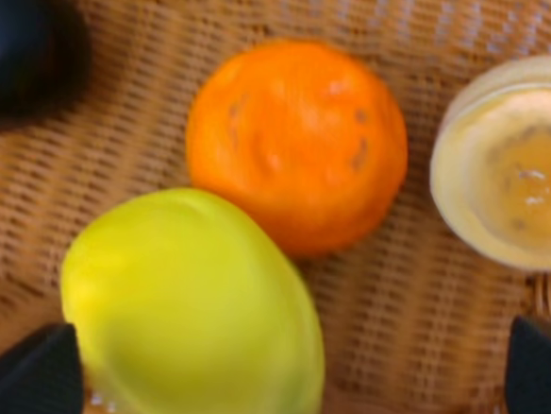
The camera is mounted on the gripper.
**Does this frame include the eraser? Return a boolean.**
False

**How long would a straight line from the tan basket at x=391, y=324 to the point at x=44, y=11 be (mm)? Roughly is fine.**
About 171 mm.

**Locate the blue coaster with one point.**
Not found.

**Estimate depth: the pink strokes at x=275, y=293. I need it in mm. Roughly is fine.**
Can't see any pink strokes.

